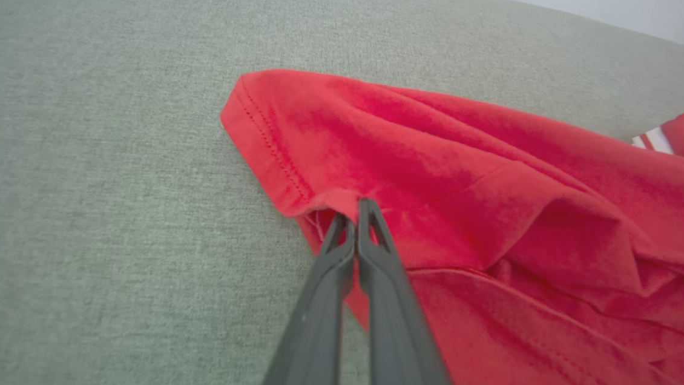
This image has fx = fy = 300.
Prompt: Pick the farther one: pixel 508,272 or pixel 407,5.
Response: Pixel 407,5 is farther.

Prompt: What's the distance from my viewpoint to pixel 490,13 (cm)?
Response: About 28.6 cm from the camera.

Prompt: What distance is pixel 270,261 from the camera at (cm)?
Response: Roughly 13.0 cm from the viewpoint.

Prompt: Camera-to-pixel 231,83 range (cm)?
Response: Somewhere near 17.4 cm.

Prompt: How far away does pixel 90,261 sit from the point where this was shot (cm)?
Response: Roughly 12.1 cm from the viewpoint.

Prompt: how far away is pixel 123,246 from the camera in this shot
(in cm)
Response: Somewhere near 12.5 cm.

